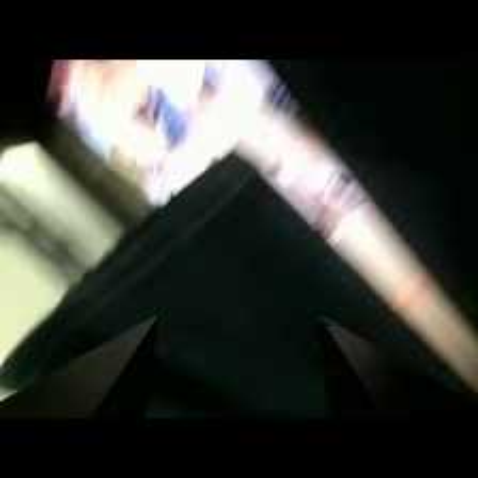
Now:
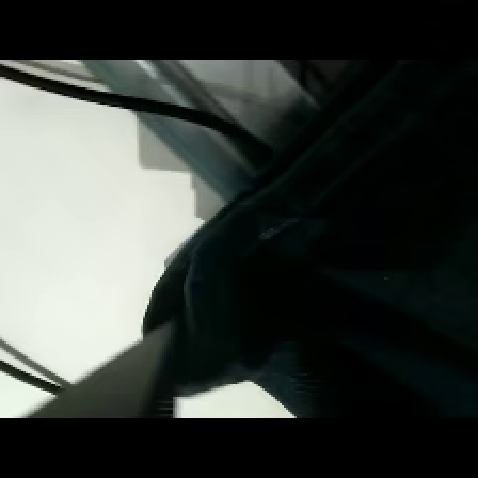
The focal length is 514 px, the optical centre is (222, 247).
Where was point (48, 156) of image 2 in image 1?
out of view
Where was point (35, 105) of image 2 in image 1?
out of view
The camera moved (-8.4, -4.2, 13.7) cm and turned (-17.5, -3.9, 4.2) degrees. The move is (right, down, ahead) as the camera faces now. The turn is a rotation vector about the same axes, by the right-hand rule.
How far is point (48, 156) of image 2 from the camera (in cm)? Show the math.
Same point in image 1: out of view, so can't triangulate
Estimated depth ≈ 21.6 cm
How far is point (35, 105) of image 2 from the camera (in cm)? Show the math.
Same point in image 1: out of view, so can't triangulate
Estimated depth ≈ 20.8 cm
